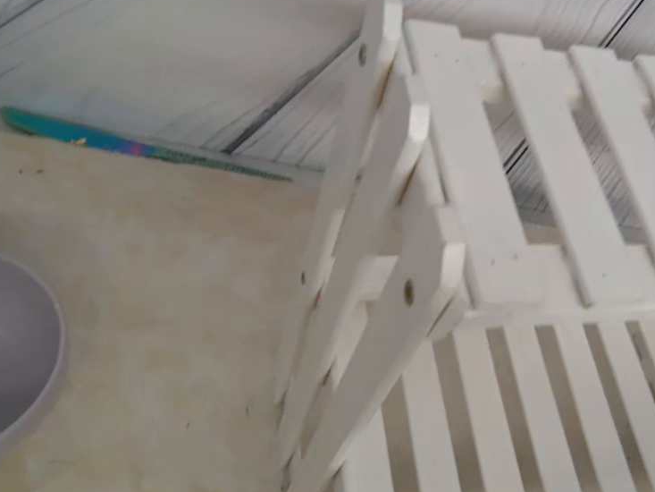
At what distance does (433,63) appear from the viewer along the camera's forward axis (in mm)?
186

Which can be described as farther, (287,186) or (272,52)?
(287,186)

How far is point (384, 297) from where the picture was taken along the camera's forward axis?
174 mm

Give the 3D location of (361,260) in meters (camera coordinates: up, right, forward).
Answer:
(-0.005, 0.013, 0.199)

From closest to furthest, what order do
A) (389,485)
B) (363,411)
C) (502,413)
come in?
(363,411) → (389,485) → (502,413)

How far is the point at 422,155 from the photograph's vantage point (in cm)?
16.3

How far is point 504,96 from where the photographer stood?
7.76 inches

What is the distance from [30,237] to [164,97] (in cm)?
12.8

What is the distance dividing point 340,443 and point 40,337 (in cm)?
21.3

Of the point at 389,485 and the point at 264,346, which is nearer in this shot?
the point at 389,485

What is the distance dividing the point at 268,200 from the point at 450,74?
318 mm

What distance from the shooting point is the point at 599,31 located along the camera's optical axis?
400mm

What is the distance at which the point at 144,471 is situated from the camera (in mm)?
380

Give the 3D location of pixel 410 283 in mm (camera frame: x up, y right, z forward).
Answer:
(-9, 23, 156)

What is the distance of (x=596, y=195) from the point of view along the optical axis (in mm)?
171

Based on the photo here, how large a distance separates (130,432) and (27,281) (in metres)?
0.10

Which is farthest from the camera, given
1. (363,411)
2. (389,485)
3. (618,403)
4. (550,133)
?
(618,403)

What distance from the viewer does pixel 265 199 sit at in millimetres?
492

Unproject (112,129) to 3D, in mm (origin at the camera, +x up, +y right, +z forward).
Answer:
(86, -163, 498)

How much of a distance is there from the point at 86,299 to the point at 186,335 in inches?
2.67

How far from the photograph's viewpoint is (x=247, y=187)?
0.49 meters

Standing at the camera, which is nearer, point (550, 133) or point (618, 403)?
point (550, 133)

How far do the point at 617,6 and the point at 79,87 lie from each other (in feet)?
1.27
